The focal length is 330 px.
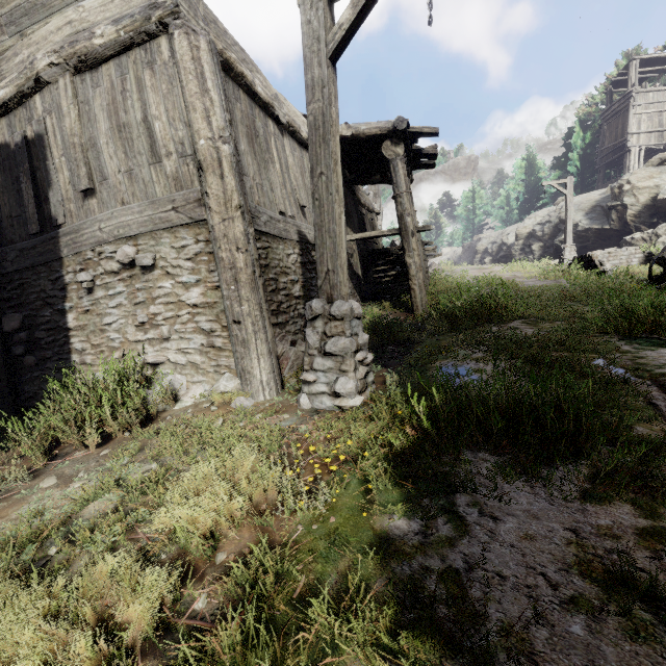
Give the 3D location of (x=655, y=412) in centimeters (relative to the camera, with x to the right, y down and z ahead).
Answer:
(284, 70, 293)

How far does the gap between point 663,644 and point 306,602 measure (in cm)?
148

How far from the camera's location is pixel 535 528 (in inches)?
73.1

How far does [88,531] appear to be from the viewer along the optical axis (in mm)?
2385

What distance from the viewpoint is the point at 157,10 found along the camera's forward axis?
166 inches

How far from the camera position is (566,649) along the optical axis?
1.30 m

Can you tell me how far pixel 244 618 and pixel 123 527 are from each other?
129cm

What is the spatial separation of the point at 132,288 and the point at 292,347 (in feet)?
8.22

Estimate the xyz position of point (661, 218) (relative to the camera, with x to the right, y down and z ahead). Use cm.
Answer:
(1752, -613, 1777)

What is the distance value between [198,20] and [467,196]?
5958 centimetres

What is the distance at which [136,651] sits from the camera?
154cm

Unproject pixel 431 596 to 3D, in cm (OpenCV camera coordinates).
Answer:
(46, 124, 157)

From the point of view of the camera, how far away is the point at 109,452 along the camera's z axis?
3.48 m

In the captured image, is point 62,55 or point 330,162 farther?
point 62,55

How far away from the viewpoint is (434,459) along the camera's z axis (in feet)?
8.43

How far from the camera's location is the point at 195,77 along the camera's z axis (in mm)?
4156

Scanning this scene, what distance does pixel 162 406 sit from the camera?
14.8 feet

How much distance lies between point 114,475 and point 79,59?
5.59 m

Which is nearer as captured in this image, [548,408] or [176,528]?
[176,528]

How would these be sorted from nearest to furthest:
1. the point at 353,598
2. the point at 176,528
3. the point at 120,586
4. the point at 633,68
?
the point at 353,598 < the point at 120,586 < the point at 176,528 < the point at 633,68

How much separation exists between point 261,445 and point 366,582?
1.55 meters

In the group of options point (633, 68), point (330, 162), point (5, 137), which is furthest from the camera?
point (633, 68)

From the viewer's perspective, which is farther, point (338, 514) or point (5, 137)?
point (5, 137)
